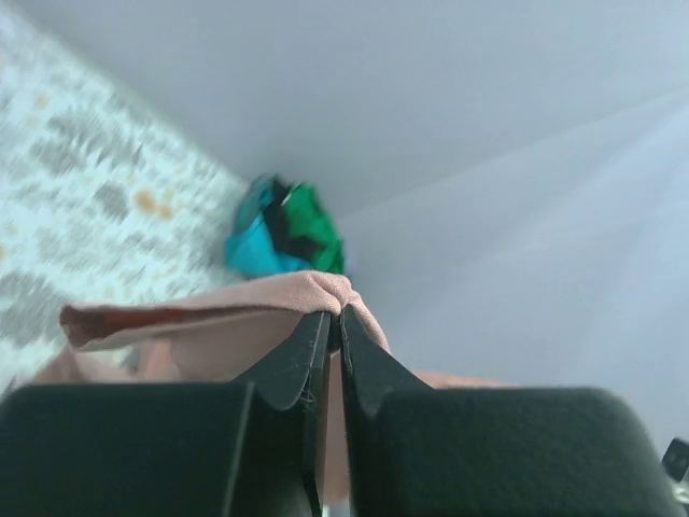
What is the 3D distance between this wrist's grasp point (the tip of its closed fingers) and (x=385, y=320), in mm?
864

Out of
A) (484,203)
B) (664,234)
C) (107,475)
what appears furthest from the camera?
(484,203)

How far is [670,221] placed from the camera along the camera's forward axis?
765 mm

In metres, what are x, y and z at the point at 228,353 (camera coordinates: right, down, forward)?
(-0.044, 0.037, 0.172)

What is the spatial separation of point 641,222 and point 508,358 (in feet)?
1.170

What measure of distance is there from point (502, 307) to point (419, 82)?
476mm

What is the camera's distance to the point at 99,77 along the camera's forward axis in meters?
0.680

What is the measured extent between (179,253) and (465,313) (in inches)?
23.26

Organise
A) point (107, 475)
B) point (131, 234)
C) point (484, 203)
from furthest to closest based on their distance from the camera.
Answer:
point (484, 203)
point (131, 234)
point (107, 475)

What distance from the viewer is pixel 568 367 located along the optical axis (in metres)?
0.770

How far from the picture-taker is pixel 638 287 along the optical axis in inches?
29.72

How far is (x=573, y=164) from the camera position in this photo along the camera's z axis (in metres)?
0.894

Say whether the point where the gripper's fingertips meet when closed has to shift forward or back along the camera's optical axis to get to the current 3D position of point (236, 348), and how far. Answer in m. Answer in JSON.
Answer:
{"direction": "forward", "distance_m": 0.020}

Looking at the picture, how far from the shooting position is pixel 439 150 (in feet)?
3.126

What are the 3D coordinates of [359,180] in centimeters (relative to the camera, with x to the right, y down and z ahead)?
(5.6, -20.0, 103.0)

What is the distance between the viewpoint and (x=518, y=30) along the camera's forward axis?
70.3 cm

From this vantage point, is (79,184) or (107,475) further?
(79,184)

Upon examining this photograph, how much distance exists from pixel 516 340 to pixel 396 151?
0.474 meters

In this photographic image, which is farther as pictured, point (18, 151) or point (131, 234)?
point (131, 234)

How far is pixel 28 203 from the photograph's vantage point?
20.56 inches

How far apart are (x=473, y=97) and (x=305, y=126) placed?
13.25 inches

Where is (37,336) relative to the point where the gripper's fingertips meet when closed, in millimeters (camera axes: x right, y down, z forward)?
(-347, 68, 336)

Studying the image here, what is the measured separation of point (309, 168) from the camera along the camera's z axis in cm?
97.6

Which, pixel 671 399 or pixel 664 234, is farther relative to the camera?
pixel 664 234

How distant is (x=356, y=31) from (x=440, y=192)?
468mm

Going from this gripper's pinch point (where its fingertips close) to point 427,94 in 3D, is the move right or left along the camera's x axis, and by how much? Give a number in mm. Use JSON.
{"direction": "right", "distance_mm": 178}

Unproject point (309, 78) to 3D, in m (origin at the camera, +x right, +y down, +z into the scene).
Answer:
(-0.047, -0.330, 0.753)
